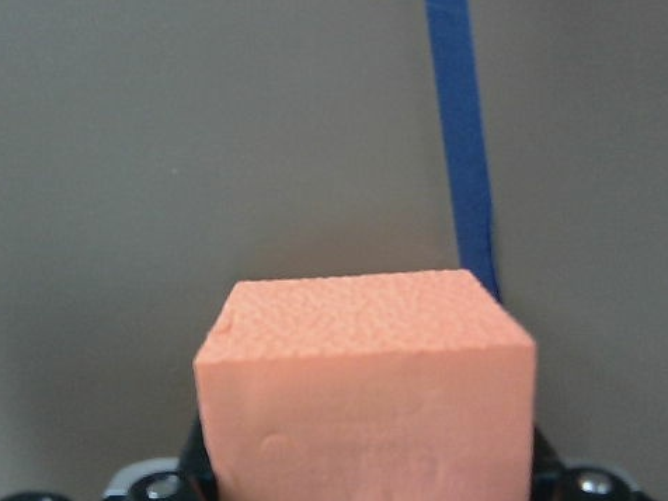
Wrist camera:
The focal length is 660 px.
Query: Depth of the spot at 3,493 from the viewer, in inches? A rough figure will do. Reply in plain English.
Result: The spot at 3,493 appears at a camera distance of 7 inches.
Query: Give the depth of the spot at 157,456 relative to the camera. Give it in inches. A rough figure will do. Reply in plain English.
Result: The spot at 157,456 has a depth from the camera of 7 inches.
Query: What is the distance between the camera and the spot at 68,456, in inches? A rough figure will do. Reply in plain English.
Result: The spot at 68,456 lies at roughly 7 inches from the camera.
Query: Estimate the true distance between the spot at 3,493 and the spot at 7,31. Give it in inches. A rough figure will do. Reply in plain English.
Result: The real-world distance between the spot at 3,493 and the spot at 7,31 is approximately 5 inches.
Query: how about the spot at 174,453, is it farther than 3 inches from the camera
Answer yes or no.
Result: yes
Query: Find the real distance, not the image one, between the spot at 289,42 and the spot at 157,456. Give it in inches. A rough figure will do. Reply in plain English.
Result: The spot at 289,42 and the spot at 157,456 are 5 inches apart.
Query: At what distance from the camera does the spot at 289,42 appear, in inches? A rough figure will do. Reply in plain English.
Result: The depth of the spot at 289,42 is 6 inches.
